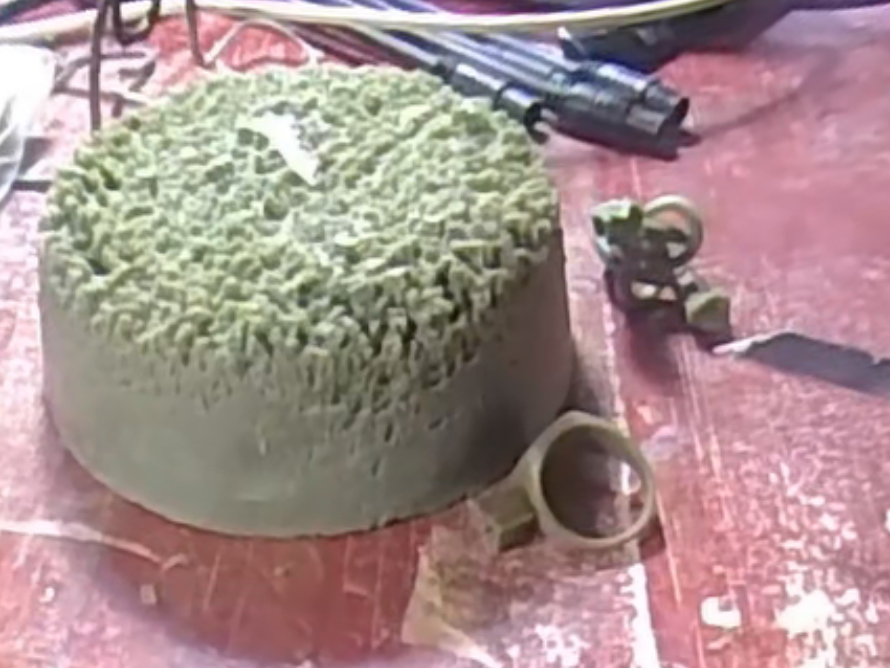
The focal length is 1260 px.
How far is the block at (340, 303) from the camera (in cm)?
25.8
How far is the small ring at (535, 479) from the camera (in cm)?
23.4
